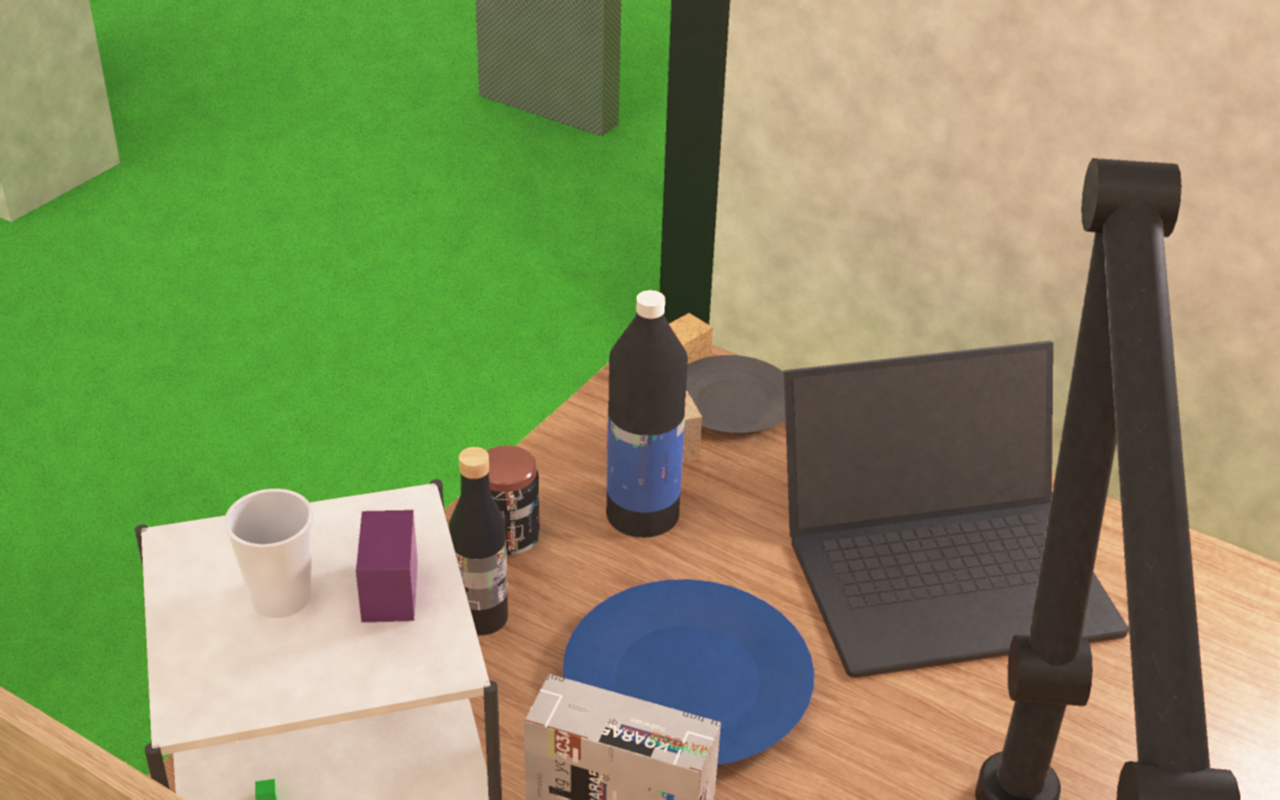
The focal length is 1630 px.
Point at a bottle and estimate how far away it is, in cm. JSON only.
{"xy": [646, 423], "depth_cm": 181.4}
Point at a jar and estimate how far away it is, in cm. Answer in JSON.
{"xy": [516, 495], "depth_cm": 183.0}
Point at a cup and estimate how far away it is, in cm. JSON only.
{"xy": [274, 564], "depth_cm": 132.5}
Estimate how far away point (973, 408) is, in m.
1.917
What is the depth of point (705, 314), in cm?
349.9
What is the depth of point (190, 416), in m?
3.432
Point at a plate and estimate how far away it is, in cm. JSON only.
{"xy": [736, 393], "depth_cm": 214.0}
